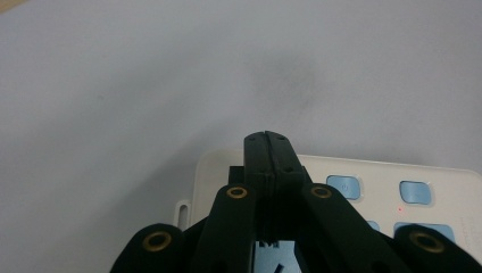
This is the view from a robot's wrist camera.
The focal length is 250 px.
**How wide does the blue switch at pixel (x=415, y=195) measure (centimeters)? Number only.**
1.1

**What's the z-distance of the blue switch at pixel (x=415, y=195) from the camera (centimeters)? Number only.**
13.1

